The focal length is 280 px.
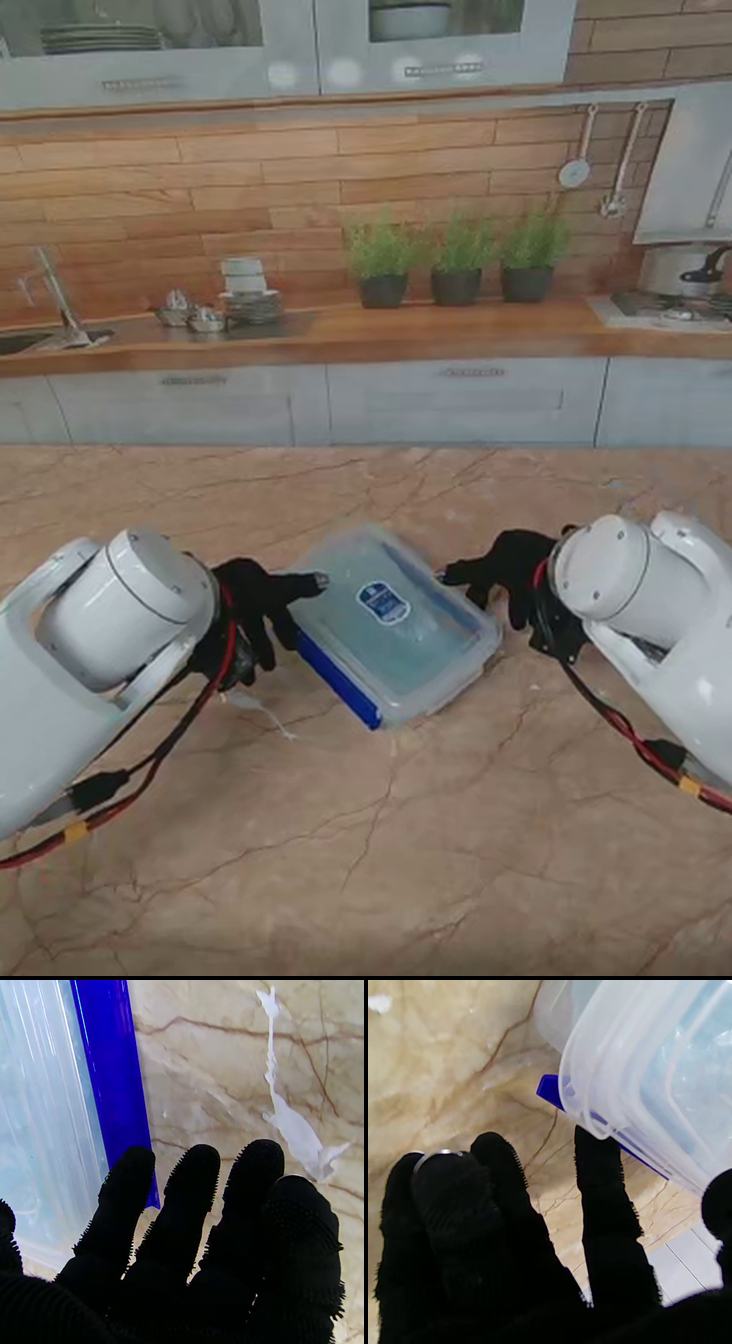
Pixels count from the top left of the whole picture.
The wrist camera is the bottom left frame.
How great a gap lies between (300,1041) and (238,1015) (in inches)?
1.16

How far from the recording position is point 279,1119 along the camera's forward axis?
14.4 cm

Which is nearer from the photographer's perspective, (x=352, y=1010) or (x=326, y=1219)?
(x=326, y=1219)

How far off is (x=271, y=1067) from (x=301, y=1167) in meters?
0.050

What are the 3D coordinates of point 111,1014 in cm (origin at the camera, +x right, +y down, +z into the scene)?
(-3.9, -8.1, 14.9)

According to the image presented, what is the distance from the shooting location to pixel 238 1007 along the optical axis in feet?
0.441

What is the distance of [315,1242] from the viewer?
7.9 cm

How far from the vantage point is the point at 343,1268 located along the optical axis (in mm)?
157

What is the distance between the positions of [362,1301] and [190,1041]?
16.0 cm

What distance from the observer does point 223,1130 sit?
158mm

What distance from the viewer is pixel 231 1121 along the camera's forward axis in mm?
154

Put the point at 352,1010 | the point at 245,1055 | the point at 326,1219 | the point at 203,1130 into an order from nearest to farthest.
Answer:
the point at 326,1219
the point at 352,1010
the point at 245,1055
the point at 203,1130

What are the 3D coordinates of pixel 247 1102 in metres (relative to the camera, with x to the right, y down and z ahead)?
(0.031, -0.029, 0.148)

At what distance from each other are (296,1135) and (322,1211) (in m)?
0.068

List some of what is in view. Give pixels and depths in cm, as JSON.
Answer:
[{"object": "torn white scrap", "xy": [292, 1122], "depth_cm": 14.2}]

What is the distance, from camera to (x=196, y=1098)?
15.8 centimetres

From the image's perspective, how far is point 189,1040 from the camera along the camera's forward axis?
0.149 meters

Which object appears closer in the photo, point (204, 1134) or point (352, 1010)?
point (352, 1010)
